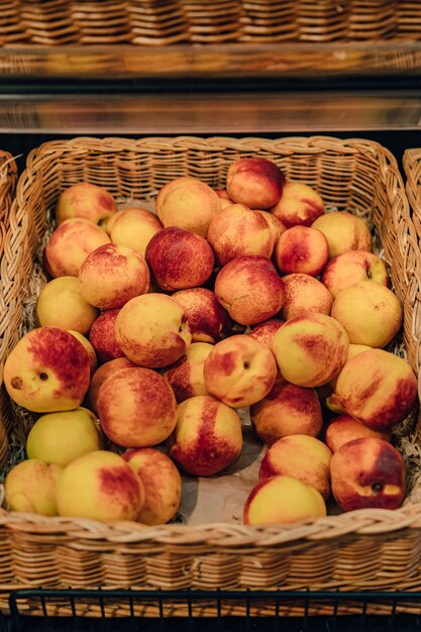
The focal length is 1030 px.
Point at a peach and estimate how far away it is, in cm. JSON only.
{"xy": [100, 489], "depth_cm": 82.1}
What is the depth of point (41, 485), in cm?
87.0
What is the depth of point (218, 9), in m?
0.863
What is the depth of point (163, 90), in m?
0.930
